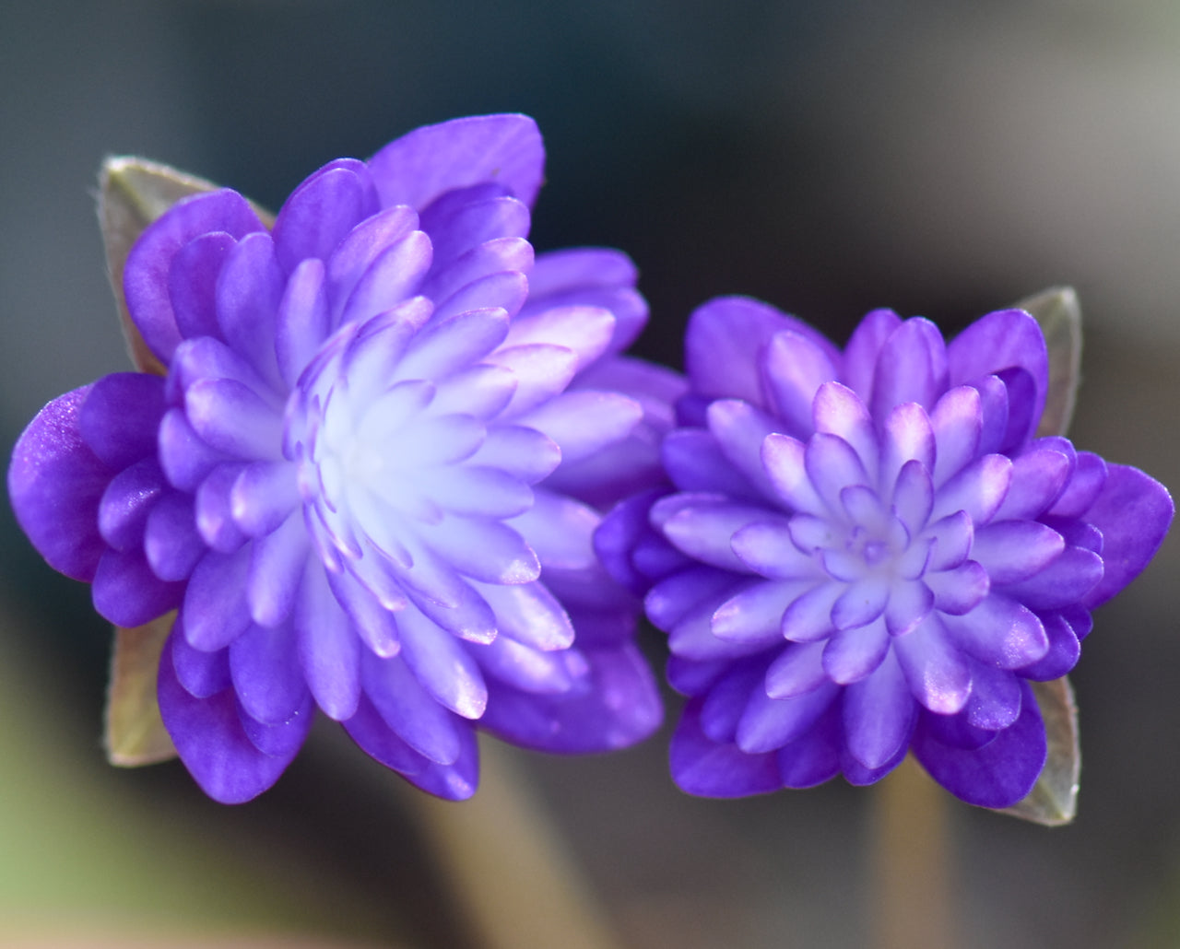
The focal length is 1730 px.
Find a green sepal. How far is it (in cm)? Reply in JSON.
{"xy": [1060, 353], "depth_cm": 6.7}
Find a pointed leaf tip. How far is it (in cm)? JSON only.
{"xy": [137, 697], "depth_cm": 6.5}
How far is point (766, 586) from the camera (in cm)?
6.0
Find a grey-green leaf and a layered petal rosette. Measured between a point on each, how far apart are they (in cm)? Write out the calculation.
Grey-green leaf: pixel (131, 219), depth ≈ 6.5 cm
Layered petal rosette: pixel (369, 469), depth ≈ 6.0 cm
Offset in the image plane ≈ 1.3 cm
Depth offset = 6.5 - 6.0 = 0.5 cm
Distance = √(offset in the image plane² + depth offset²) = √(1.3² + 0.5²) = 1.4 cm
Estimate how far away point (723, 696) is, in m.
0.062
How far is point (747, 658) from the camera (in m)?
0.062
